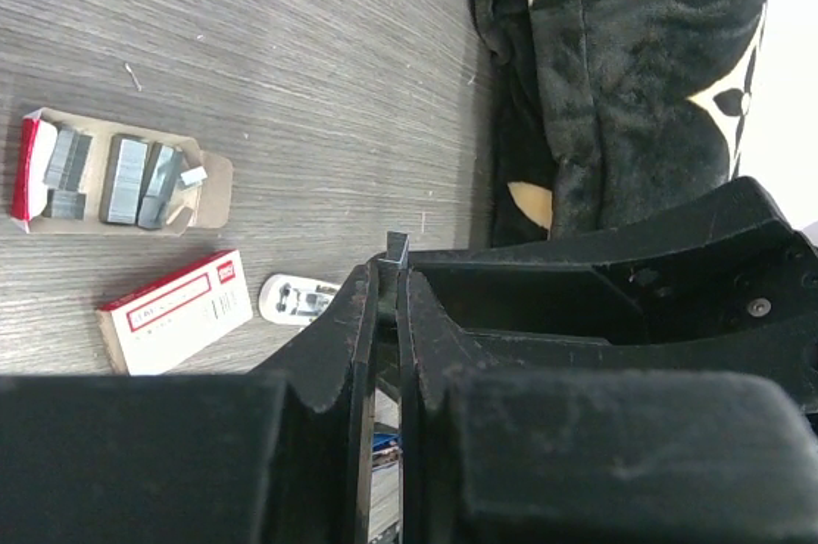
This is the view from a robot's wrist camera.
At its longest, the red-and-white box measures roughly 6.8 centimetres.
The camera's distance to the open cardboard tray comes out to 23.7 centimetres.
